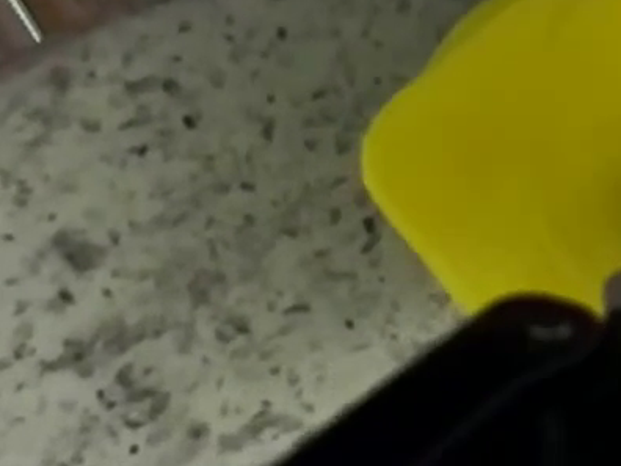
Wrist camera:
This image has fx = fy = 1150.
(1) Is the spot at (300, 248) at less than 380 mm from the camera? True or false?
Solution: True
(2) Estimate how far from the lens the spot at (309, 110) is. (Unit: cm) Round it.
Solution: 21 cm
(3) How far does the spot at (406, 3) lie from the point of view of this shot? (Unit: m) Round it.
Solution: 0.20 m
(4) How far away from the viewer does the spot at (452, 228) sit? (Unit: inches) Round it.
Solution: 7 in
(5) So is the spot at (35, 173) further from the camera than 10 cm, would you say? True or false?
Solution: True
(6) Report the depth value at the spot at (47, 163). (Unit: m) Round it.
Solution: 0.23 m
